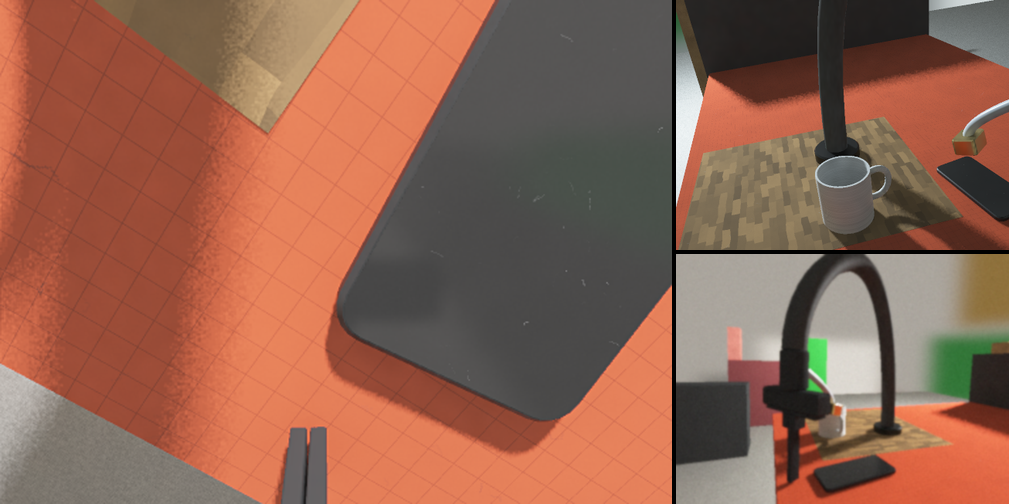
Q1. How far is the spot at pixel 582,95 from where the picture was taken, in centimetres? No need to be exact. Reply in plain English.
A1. 9 centimetres or so.

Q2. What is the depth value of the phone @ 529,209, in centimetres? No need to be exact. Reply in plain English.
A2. Close to 10 centimetres.

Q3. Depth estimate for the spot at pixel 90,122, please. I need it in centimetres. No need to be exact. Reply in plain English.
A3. 10 centimetres.

